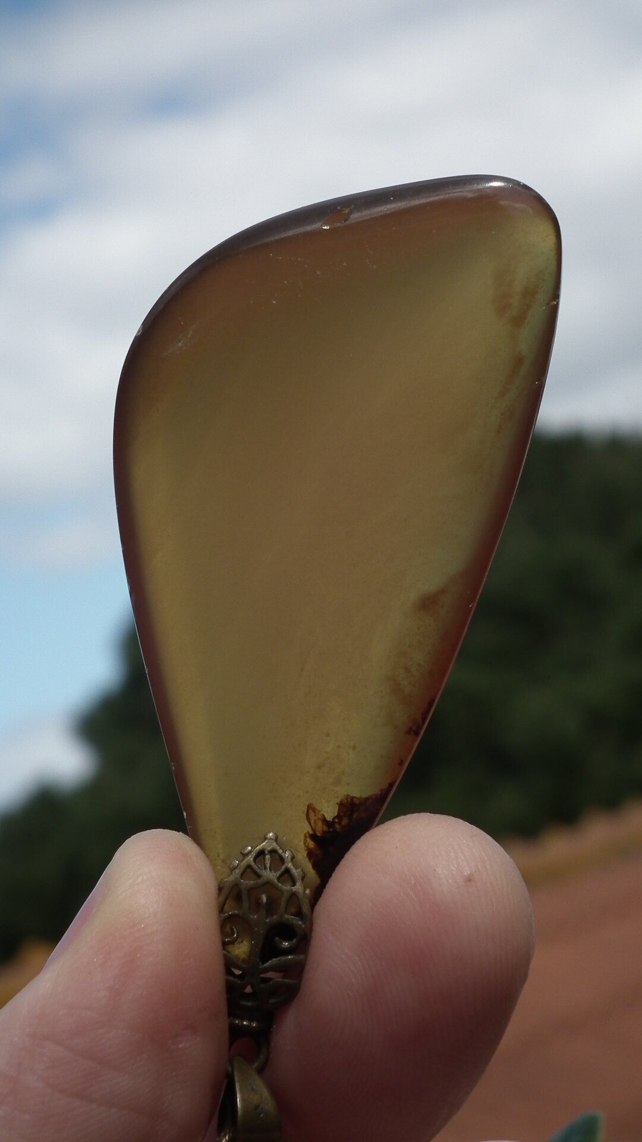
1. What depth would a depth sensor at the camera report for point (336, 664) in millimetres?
146
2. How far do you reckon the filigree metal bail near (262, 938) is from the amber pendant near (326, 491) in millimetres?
36
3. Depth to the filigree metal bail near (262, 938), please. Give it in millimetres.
140
